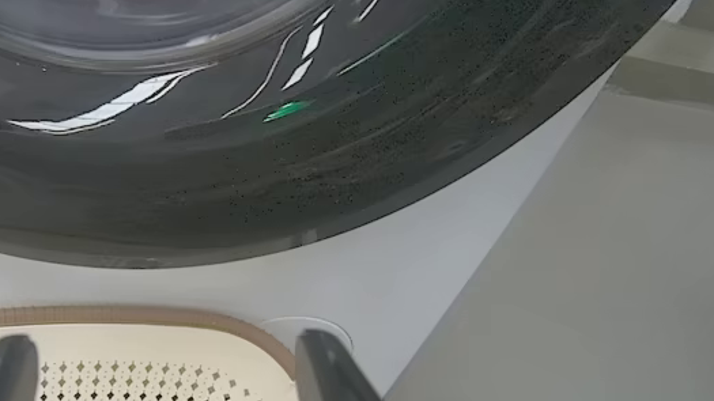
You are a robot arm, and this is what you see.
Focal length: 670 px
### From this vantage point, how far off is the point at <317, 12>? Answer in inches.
approximately 13.8 in

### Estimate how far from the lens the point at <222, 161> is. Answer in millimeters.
approximately 334 mm

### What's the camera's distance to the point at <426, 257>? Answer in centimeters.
approximately 49.4 cm

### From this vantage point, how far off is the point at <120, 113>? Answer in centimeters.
approximately 31.8 cm

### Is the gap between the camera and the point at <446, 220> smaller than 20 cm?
nope

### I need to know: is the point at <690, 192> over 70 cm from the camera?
yep

